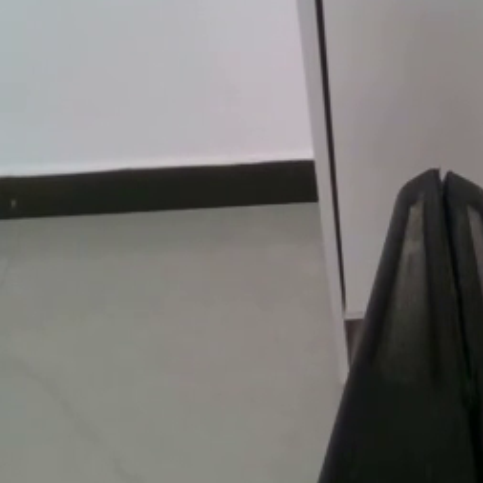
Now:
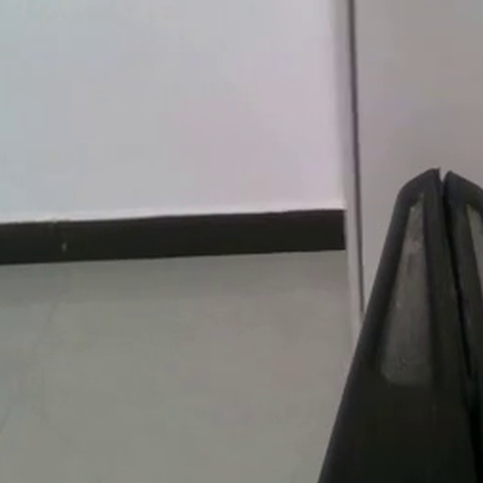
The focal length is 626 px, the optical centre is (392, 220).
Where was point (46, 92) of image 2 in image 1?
out of view
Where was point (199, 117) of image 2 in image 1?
[151, 59]
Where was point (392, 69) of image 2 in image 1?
[369, 36]
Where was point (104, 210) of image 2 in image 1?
[52, 164]
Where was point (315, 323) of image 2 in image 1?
[295, 290]
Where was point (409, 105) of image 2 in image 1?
[392, 80]
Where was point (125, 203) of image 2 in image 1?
[75, 156]
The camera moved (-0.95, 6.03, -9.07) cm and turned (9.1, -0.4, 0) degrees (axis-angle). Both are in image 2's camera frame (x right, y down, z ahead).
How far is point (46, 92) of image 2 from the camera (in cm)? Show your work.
In image 1: out of view, so can't triangulate
Depth by eye ≈ 68.4 cm
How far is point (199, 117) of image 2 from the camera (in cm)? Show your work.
In image 1: (151, 59)
Lens distortion: small
Corrected for the turn = (151, 59) rotated by (-9.1, 0.4, 0) degrees = (163, 162)
Shift in y = 162 − 117 = 45 px
Pixels from centre = 162 − 220 = -58 px
Depth = (focal length × move down − pixels from centre × move ahead) / shift = (626 × 6.03 − (-58) × (-9.07)) / 45 = (3774.78 − 526.06) / 45 = 3248.72 / 45 = 72.2 cm
